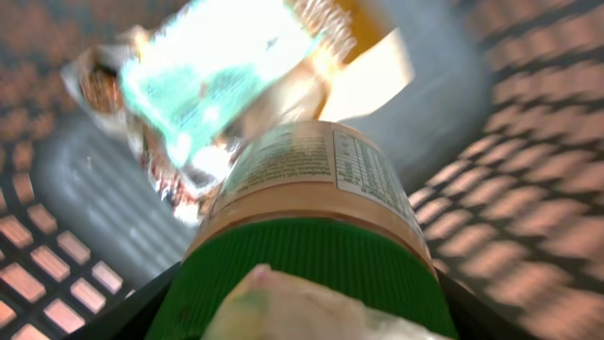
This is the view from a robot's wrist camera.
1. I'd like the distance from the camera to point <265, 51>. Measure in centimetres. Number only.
20.1
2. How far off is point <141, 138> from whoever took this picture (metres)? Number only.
0.219
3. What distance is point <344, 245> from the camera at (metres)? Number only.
0.064
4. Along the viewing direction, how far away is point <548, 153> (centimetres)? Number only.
19.6
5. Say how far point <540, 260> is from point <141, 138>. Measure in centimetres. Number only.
25.3
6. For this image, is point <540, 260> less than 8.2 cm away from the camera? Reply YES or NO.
NO
